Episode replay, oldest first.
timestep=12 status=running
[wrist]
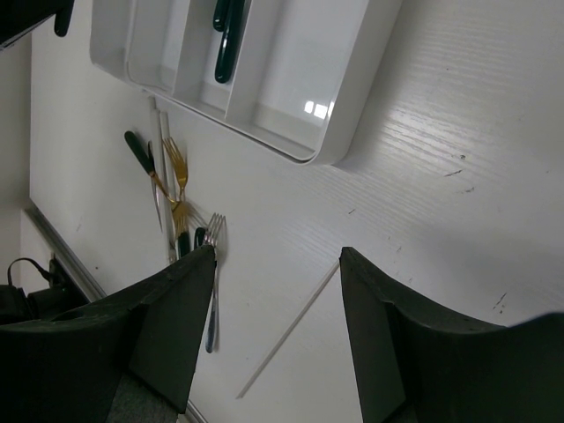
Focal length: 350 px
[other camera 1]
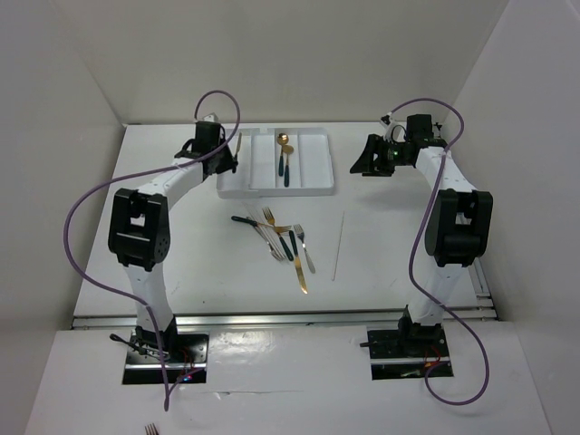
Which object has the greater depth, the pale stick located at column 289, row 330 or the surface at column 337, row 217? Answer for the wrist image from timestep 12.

the pale stick located at column 289, row 330

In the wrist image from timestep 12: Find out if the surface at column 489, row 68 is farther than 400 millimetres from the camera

no

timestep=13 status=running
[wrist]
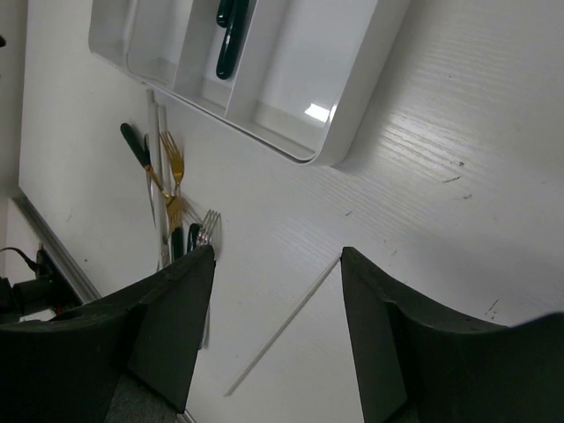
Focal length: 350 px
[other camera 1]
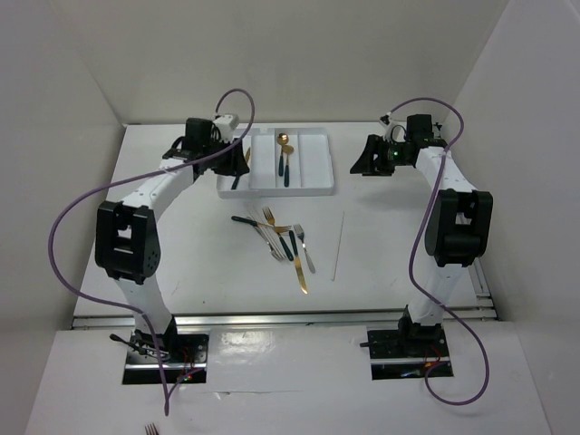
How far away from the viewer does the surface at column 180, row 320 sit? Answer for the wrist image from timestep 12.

103 millimetres

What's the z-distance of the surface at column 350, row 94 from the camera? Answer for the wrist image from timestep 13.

230 millimetres

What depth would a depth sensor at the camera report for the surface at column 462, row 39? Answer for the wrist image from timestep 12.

212 millimetres

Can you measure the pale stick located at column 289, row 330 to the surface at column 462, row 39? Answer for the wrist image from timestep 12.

272 millimetres

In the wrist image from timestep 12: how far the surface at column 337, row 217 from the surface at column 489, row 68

145 millimetres

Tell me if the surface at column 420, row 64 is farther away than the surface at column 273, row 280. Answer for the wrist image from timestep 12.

no

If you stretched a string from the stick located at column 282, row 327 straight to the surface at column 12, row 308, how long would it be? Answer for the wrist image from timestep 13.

524 millimetres

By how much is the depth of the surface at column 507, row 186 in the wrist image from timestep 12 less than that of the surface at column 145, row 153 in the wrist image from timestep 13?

227 millimetres

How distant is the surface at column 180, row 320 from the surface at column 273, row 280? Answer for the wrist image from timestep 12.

235 millimetres

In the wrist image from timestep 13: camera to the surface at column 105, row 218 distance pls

526 millimetres

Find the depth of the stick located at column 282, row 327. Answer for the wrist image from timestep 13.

328 millimetres

